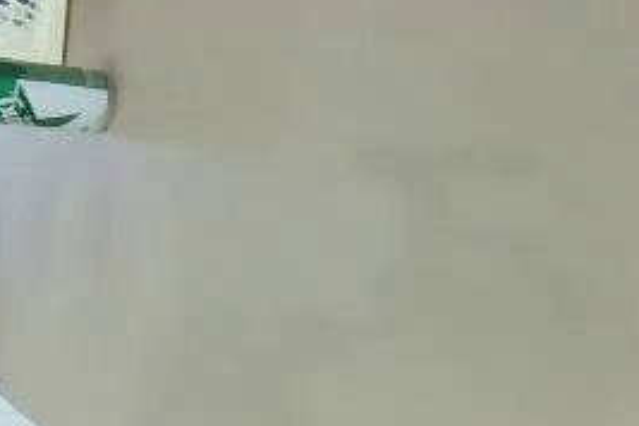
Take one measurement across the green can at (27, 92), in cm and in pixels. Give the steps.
True size ≈ 4.6 cm
Edges: (23, 126), (31, 64)
Apparent size = √((31 − 23)² + (126 − 64)²) = 63 px
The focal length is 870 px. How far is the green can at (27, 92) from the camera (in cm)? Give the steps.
Distance from the camera = focal length × true size ÷ apparent size = 870 × 4.6 ÷ 63 = 63.5 cm
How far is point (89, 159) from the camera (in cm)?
69.9
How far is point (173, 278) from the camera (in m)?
0.576
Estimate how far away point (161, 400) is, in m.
0.593
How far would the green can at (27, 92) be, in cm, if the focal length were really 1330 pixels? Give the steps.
Distance from the camera = focal length × true size ÷ apparent size = 1330 × 4.6 ÷ 63 = 97.1 cm
